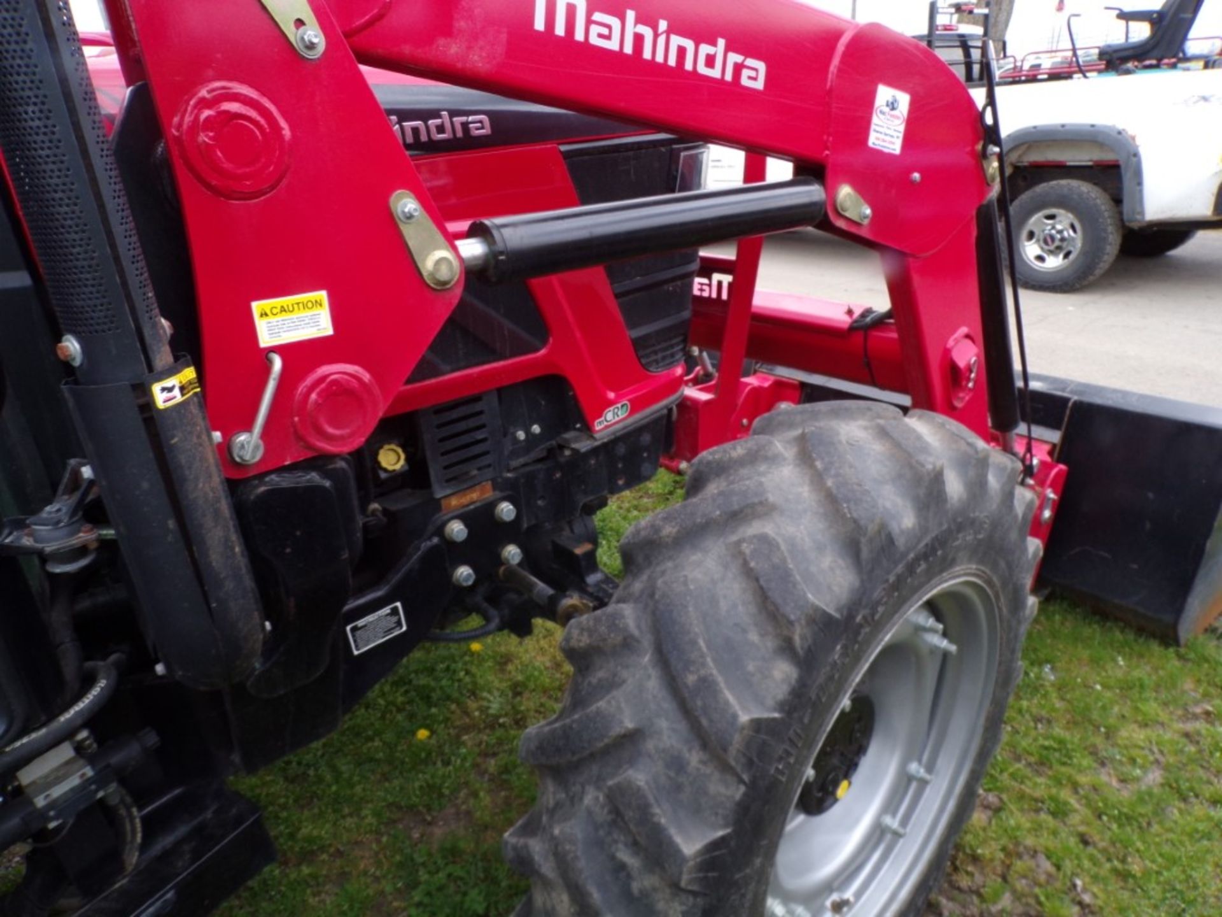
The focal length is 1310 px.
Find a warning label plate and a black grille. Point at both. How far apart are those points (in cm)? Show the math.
Warning label plate: pixel (292, 318), depth ≈ 182.3 cm
Black grille: pixel (462, 443), depth ≈ 231.1 cm
Difference across the image ≈ 24.8 cm
Depth difference = 231.1 - 182.3 = 48.8 cm
Straight-line distance = sqrt(difference across the image^2 + depth difference^2) = sqrt(24.8^2 + 48.8^2) = 54.7 cm
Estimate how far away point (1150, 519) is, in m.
3.327
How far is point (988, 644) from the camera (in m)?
2.466
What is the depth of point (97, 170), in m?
1.587
